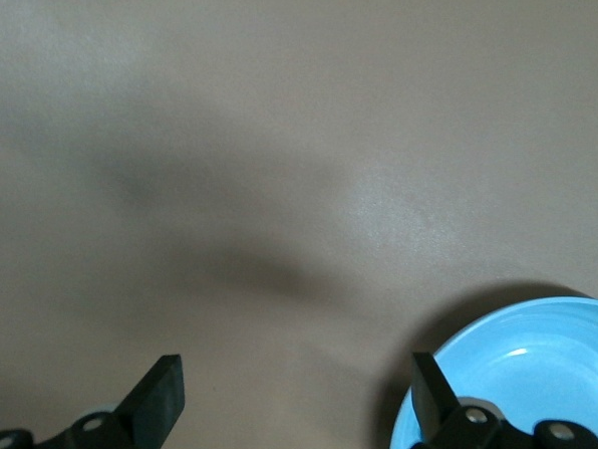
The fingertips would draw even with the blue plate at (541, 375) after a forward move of 7.0 cm.
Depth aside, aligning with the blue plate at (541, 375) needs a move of 14.8 cm right and 4.8 cm down.
